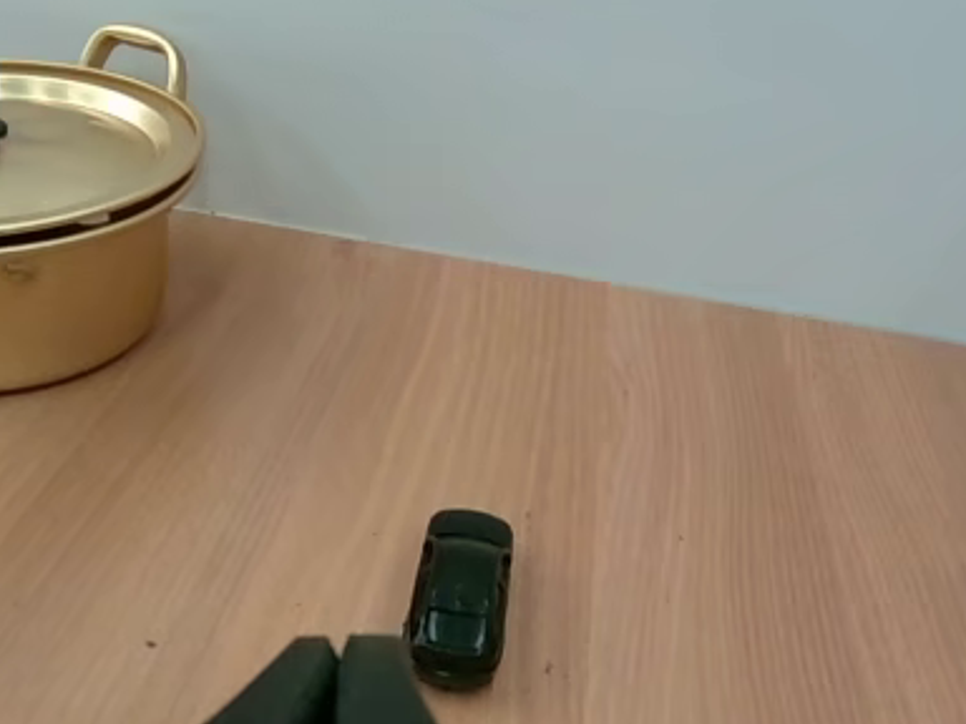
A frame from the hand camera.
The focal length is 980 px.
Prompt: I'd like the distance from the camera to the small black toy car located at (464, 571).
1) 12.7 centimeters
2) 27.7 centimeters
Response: 2

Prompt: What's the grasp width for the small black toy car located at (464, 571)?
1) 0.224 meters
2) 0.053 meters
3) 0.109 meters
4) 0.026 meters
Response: 4

